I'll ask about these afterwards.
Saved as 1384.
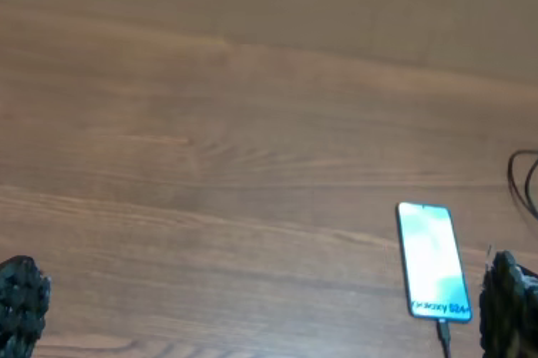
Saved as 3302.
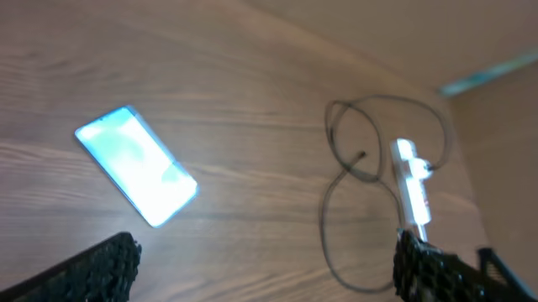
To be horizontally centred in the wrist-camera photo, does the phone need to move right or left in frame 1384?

Left.

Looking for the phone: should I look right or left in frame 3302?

Left.

